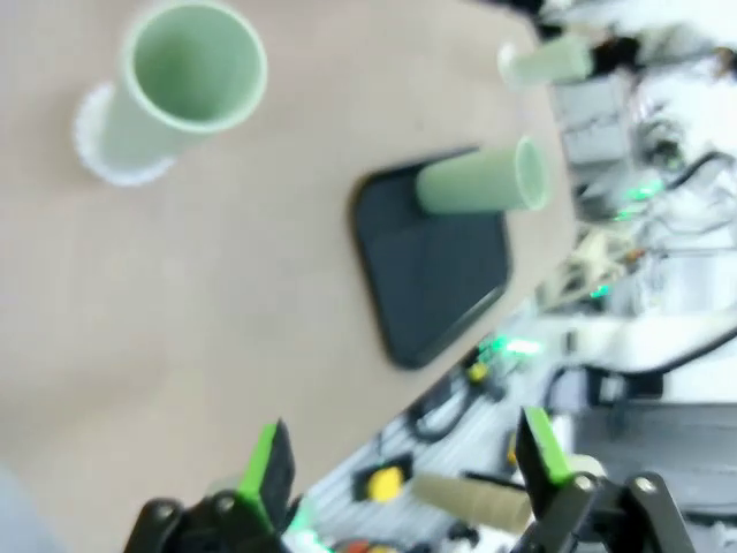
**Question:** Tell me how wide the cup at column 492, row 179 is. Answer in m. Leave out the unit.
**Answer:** 0.076

